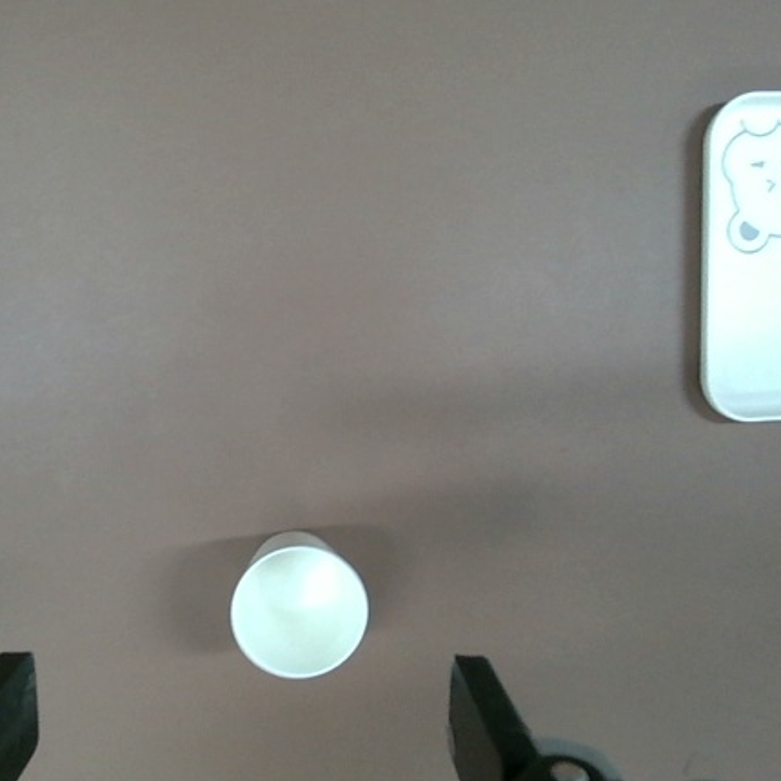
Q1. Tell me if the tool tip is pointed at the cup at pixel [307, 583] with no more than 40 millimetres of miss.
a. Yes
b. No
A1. b

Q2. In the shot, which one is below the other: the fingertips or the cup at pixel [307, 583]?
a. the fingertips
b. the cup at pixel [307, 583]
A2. a

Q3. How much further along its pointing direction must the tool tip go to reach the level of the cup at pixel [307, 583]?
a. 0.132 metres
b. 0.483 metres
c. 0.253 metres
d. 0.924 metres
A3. c

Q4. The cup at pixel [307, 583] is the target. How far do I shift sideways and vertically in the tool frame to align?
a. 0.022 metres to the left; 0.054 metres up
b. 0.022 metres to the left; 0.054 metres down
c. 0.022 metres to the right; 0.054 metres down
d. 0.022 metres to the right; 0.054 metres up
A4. c

